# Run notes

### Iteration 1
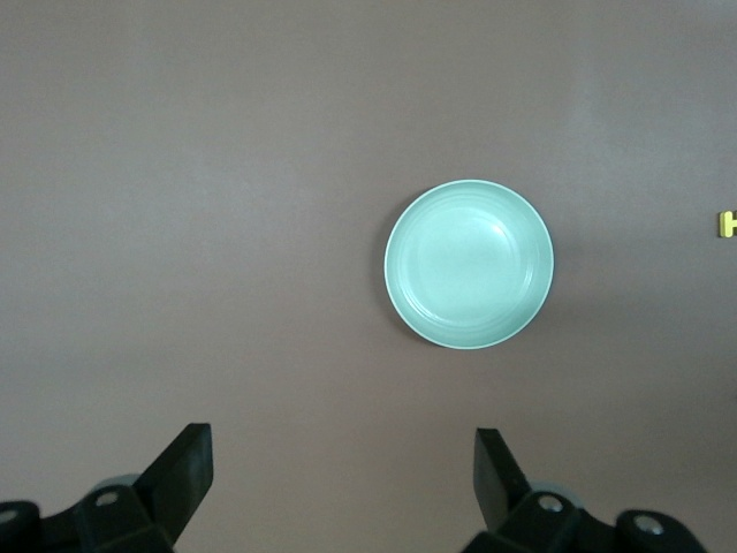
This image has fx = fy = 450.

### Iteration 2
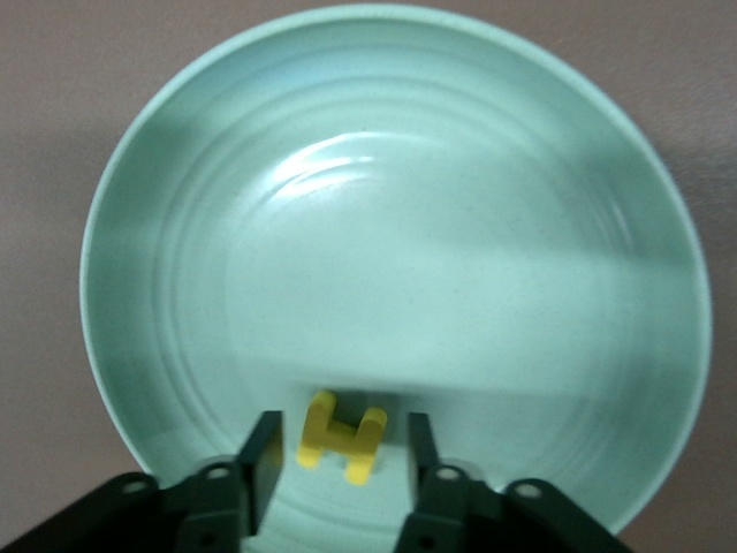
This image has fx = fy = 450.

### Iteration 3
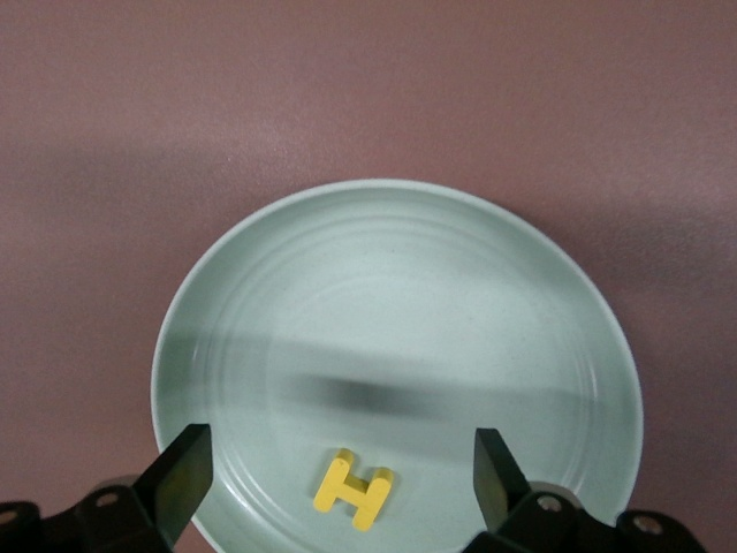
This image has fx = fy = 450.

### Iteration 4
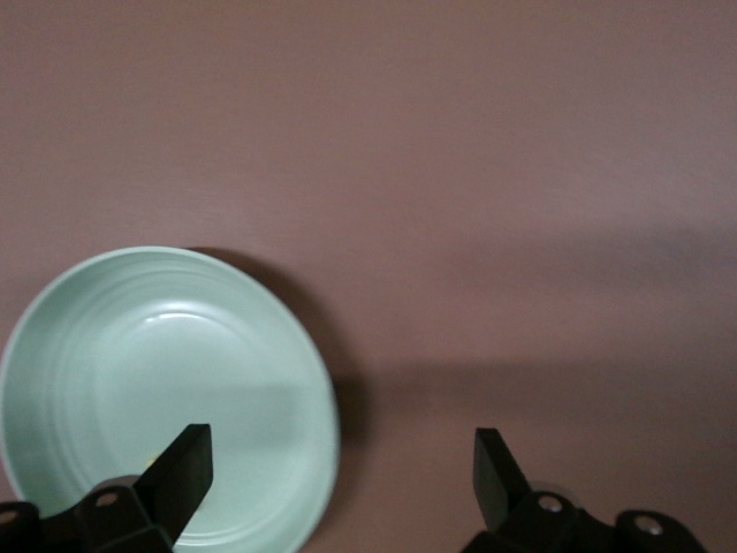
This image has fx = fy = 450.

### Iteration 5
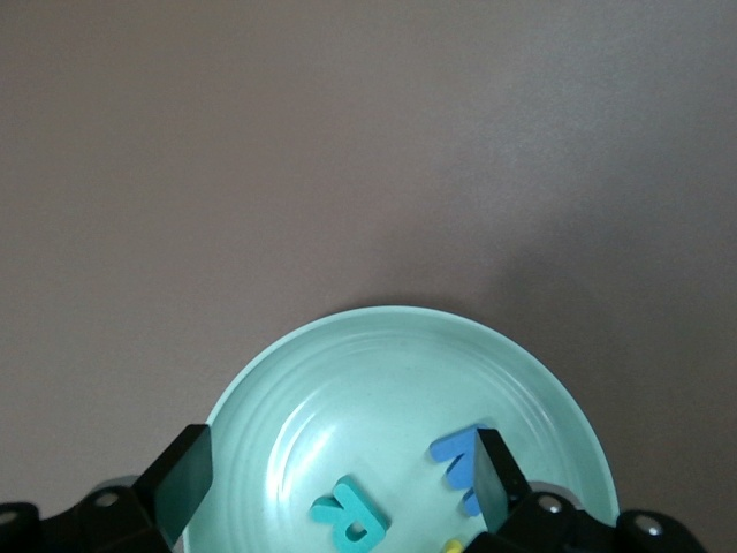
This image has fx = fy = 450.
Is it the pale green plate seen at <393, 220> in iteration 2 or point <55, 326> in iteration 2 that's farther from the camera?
point <55, 326> in iteration 2
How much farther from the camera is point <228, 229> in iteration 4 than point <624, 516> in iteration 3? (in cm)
16.1
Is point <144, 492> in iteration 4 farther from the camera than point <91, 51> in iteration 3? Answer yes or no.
No.
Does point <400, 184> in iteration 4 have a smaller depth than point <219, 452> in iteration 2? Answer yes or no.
No.
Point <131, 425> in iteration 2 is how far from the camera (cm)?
16.8
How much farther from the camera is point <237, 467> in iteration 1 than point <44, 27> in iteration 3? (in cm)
38.1
